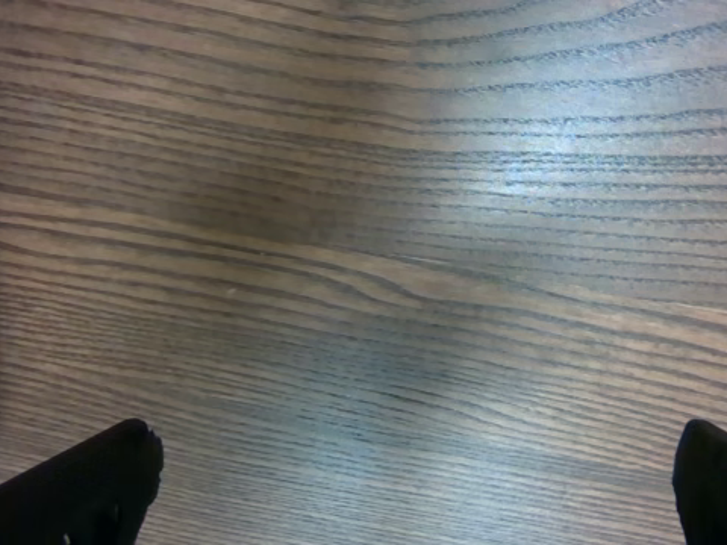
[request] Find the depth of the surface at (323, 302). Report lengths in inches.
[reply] About 8 inches.
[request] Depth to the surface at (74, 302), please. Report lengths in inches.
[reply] About 8 inches.
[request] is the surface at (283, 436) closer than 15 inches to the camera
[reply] Yes.
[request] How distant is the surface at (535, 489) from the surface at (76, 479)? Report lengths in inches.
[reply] About 7 inches.
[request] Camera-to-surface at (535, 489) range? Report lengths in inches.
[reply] About 8 inches.
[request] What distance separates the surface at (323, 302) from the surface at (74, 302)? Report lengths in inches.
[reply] About 4 inches.
